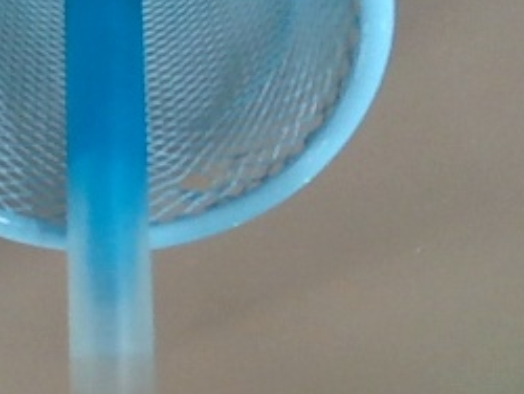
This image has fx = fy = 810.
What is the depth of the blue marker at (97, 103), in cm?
14.4
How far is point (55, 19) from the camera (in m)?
0.204
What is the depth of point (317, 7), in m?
0.148
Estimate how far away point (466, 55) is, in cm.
24.5
